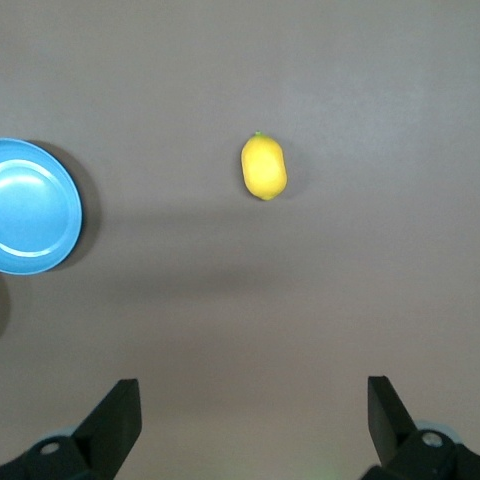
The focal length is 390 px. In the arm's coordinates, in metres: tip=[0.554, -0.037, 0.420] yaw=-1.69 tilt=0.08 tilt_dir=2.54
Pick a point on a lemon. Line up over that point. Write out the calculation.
Lemon: pixel (263, 162)
Going straight down, the gripper lands at: (281, 227)
Gap right in the image ≈ -0.021 m
Gap up in the image ≈ 0.096 m
Image right, in the arm's axes = (cos(yaw), sin(yaw)) = (cos(-1.69), sin(-1.69)) = (-0.119, -0.993)
Image up, in the arm's axes = (-sin(yaw), cos(yaw)) = (0.993, -0.119)
Move = gap right × image right + gap up × image up = -0.021 × (-0.119, -0.993) + 0.096 × (0.993, -0.119) = (0.098, 0.009) m
Target = tip + move = (0.554, -0.037) + (0.098, 0.009) = (0.652, -0.028) m
Length of the move = √(0.098² + 0.009²) = 0.098 m
Lined up before moving (within 0.02 m)? 0.098 ≥ 0.02, so no
